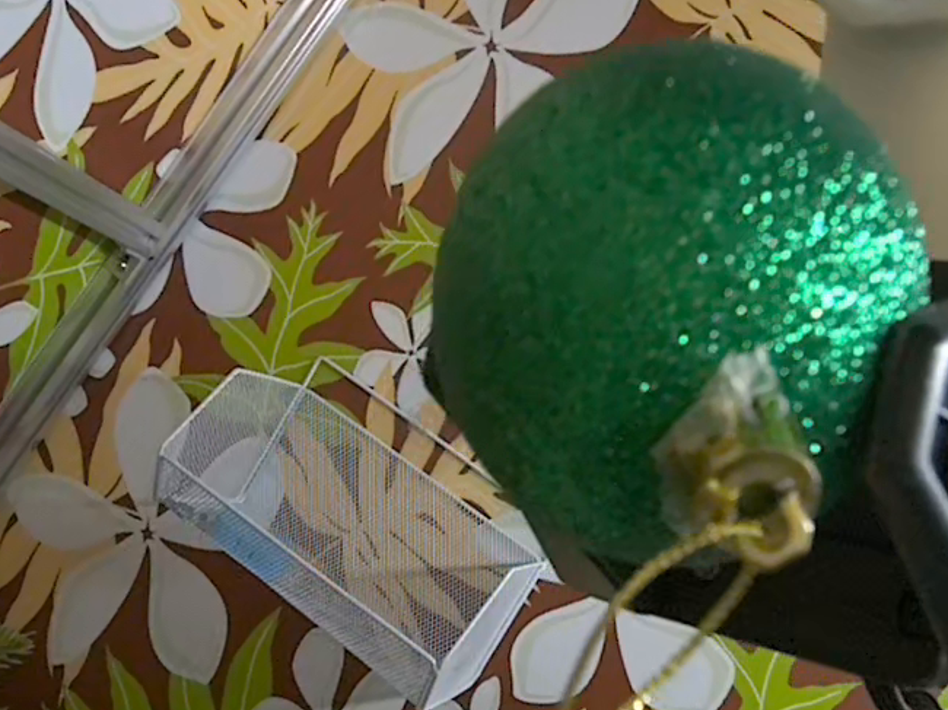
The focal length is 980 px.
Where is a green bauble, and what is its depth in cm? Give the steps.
Pixel: (684, 212)
Edges: (576, 537), (769, 59)
Apparent span = sqrt((769 - 576)^2 + (537 - 59)^2) = 515 px
Real span ≈ 5.2 cm
Depth = focal length * real span / apparent span = 980 * 5.2 / 515 = 9.9 cm
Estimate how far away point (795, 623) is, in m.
0.173
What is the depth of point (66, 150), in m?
0.765
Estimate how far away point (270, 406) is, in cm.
81.9
